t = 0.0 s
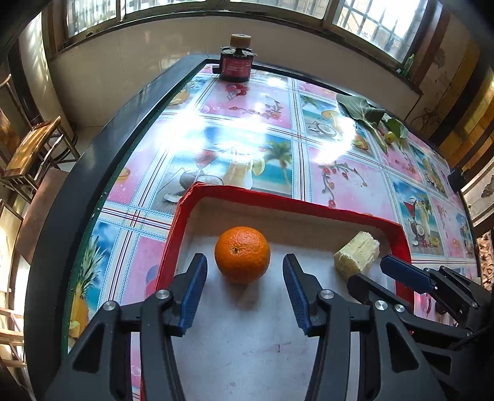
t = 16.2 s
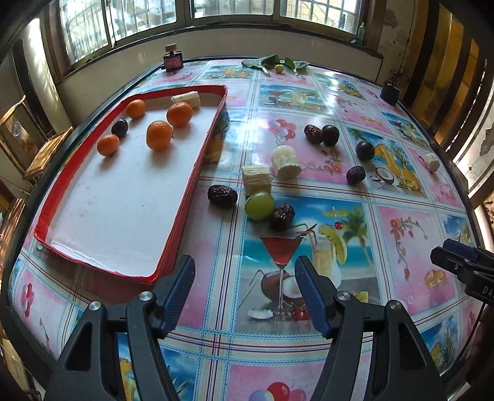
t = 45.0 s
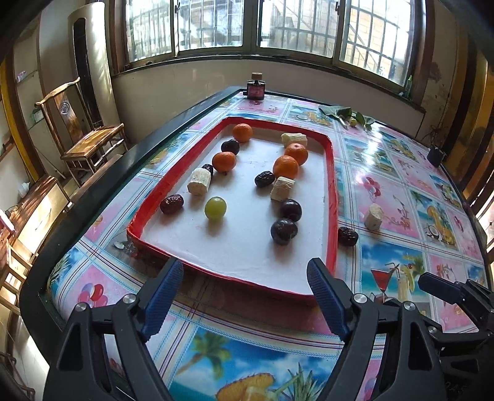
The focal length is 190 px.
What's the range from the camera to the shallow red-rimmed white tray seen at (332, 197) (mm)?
213 millimeters
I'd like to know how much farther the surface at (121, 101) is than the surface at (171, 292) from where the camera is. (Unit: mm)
1276 millimeters
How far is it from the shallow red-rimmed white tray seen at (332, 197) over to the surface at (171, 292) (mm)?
199 millimeters
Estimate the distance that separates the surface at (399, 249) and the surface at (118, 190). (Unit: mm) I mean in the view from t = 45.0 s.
417 millimeters
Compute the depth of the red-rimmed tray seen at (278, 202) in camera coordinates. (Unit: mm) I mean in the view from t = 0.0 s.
136 millimeters
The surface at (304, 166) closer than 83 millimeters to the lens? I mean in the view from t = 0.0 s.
No
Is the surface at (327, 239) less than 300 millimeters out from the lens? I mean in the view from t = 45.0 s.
Yes
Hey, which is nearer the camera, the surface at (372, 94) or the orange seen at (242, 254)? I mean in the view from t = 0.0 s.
The orange seen at (242, 254)
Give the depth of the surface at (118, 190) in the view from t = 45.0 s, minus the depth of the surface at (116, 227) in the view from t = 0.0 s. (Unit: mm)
111 millimeters
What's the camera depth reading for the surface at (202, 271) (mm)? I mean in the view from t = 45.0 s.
141 millimeters
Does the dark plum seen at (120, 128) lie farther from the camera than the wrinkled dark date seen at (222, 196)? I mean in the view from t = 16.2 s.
Yes
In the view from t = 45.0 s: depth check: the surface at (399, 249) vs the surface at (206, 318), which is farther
The surface at (399, 249)
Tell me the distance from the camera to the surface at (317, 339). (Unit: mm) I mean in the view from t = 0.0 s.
111 millimeters
